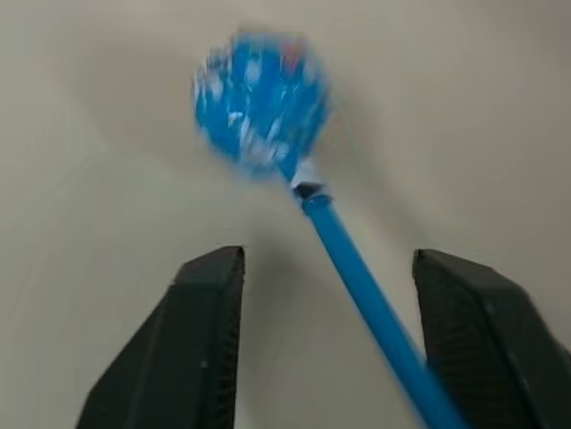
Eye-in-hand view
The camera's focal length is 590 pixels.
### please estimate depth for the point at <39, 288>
about 10.3 cm

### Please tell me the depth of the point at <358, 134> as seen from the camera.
about 12.7 cm

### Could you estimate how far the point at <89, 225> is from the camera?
about 11.0 cm

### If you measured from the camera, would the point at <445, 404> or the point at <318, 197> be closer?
the point at <445, 404>

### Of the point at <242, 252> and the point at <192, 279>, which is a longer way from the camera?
the point at <242, 252>

